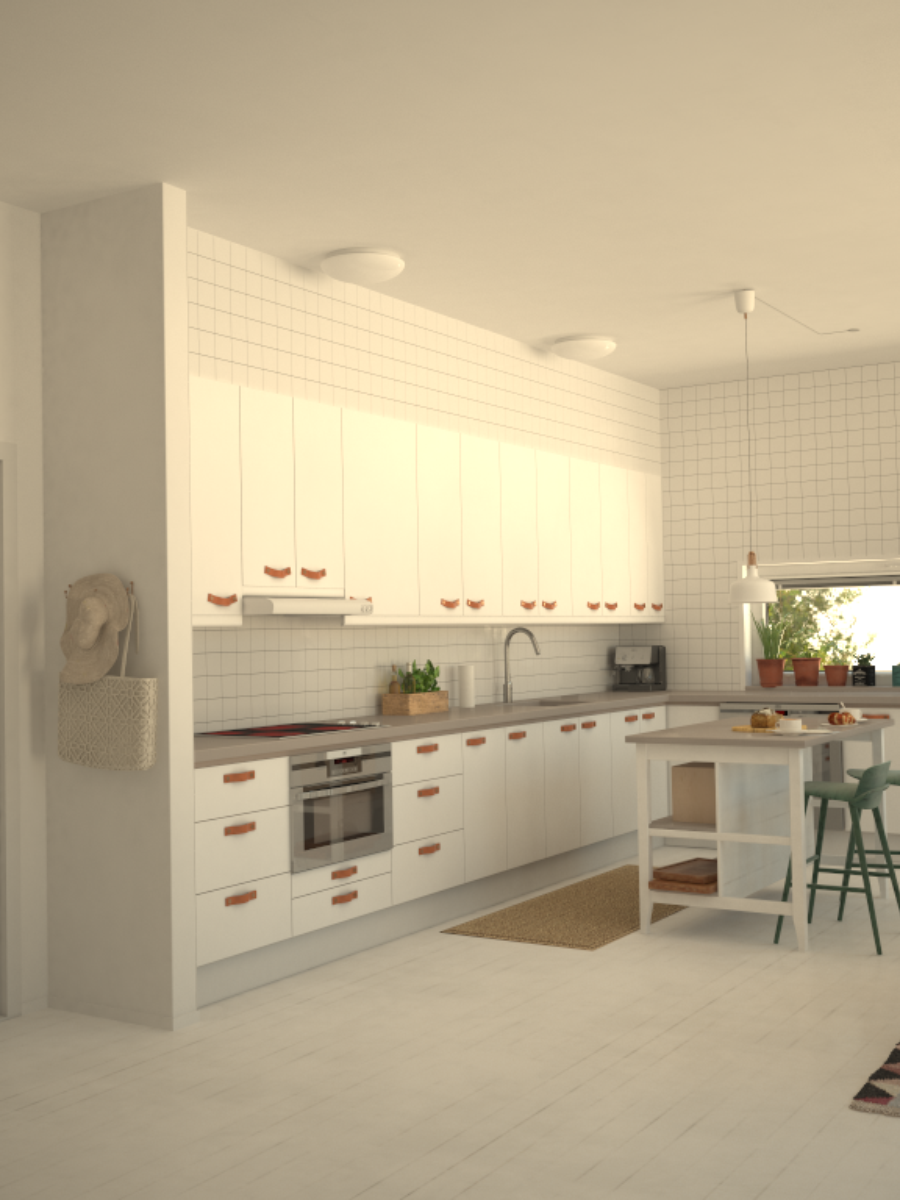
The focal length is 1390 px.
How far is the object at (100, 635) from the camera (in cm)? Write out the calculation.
Endpoints: (102, 573), (89, 683)
True span ≈ 38.8 cm
Apparent span = √((102 − 89)² + (683 − 573)²) = 111 px
Distance from the camera = focal length × true span / apparent span = 1390 × 38.8 / 111 = 485.9 cm
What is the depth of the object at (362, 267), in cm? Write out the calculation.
Endpoints: (320, 265), (404, 268)
True span ≈ 35.2 cm
Apparent span = √((404 − 320)² + (268 − 265)²) = 84 px
Distance from the camera = focal length × true span / apparent span = 1390 × 35.2 / 84 = 582.5 cm
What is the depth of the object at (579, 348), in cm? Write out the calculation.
Endpoints: (550, 348), (616, 348)
True span ≈ 35.9 cm
Apparent span = 616 − 550 = 66 px
Distance from the camera = focal length × true span / apparent span = 1390 × 35.9 / 66 = 756.1 cm
